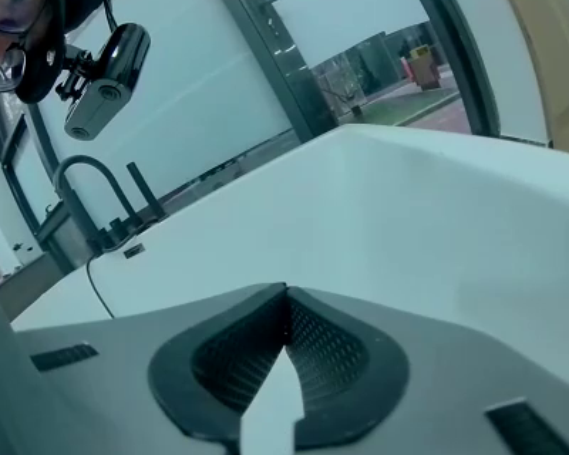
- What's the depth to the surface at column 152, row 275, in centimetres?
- ~61.6 centimetres
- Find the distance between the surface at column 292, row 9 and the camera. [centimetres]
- ~61.0 centimetres
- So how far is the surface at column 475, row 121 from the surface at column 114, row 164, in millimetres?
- ~1926 millimetres
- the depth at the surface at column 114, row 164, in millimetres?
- ~1002 millimetres
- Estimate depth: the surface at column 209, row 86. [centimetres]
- ~78.7 centimetres
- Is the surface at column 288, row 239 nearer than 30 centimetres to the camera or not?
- No
